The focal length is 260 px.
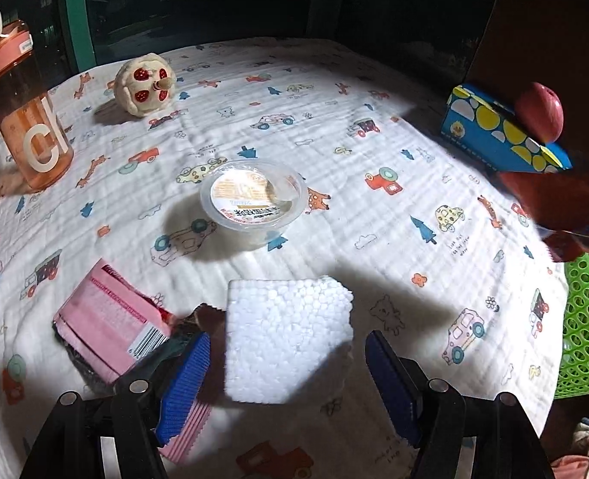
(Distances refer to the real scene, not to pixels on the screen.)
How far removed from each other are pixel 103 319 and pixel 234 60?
1.695 ft

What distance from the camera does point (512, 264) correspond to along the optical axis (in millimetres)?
198

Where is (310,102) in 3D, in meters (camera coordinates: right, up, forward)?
(0.022, 0.188, 0.327)

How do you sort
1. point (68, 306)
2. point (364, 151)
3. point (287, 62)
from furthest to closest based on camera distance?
point (287, 62)
point (364, 151)
point (68, 306)

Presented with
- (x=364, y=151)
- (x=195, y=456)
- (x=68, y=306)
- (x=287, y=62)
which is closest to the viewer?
(x=195, y=456)

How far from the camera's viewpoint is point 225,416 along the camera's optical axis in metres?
0.116

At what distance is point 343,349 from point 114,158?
0.287m

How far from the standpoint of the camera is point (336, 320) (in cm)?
11.1

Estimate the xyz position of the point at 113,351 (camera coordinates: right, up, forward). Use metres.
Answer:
(-0.099, -0.058, 0.110)

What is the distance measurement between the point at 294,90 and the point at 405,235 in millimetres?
278

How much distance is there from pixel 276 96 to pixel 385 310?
309 millimetres

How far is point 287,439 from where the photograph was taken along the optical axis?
11.1 centimetres

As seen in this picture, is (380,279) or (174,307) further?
(380,279)

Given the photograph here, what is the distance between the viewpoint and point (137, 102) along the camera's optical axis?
10.13 inches

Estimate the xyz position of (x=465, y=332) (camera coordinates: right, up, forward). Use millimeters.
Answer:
(128, -65, 157)

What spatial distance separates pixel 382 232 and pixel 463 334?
0.336 ft

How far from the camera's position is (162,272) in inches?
6.39

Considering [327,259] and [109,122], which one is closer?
[327,259]

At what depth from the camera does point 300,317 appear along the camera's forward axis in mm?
110

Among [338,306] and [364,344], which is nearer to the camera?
[338,306]

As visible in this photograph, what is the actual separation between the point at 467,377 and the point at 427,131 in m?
0.325

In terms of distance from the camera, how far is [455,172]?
0.275 m

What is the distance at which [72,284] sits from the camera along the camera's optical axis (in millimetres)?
146
